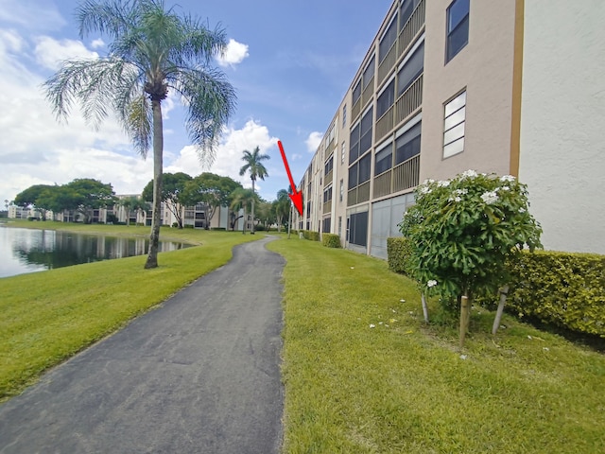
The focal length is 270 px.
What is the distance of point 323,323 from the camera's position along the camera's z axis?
478cm

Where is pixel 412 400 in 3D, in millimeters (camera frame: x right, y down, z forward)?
(1084, 1707, 2670)

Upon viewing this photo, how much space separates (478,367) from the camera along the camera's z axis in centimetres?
326

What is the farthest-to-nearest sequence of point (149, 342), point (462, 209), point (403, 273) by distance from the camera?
point (403, 273) > point (149, 342) > point (462, 209)

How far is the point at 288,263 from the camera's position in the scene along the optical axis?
41.1 feet

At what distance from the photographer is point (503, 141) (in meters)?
6.61

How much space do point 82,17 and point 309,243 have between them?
20.7 meters

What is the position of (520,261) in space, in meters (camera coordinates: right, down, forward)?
(3.81, 0.60, 4.75)

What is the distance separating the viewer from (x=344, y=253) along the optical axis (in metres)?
16.7

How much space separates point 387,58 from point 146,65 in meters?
11.8

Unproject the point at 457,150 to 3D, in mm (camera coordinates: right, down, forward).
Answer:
(4891, -2408, 8586)

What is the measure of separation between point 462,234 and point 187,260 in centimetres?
1189

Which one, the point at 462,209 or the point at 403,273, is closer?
the point at 462,209

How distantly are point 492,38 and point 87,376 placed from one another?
35.6ft

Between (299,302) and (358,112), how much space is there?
667 inches

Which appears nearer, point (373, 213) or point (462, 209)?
point (462, 209)

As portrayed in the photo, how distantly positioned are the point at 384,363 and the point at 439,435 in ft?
3.69

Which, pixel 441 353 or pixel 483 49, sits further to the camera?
pixel 483 49

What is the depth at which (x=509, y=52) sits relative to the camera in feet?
21.6

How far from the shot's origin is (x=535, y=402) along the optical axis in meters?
2.68

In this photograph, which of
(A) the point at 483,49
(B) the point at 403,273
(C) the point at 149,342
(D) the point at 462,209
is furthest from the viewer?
(B) the point at 403,273

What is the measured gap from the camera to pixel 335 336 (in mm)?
4238

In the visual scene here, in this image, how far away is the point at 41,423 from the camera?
8.20 ft
